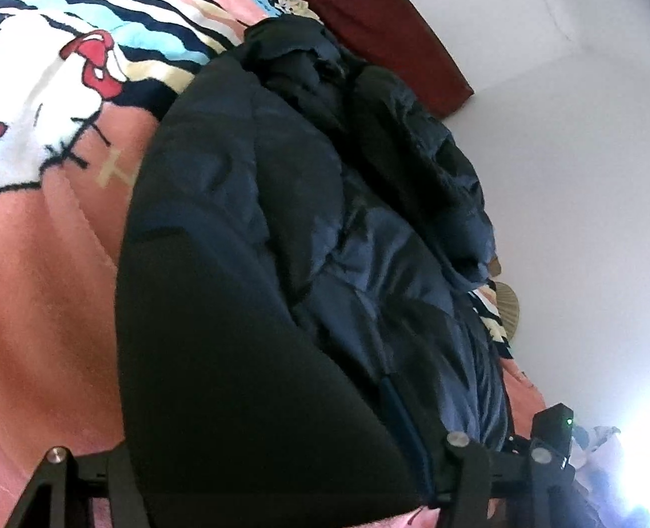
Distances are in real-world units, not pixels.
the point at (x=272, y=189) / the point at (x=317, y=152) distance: 6.6 centimetres
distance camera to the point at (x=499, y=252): 119.8 centimetres
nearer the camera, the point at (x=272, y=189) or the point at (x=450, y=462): the point at (x=450, y=462)
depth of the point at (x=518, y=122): 138.1 centimetres
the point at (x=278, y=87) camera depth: 22.9 centimetres
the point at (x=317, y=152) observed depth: 19.1 centimetres
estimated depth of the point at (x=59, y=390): 6.1 centimetres
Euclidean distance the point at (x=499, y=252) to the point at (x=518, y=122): 87.3 centimetres
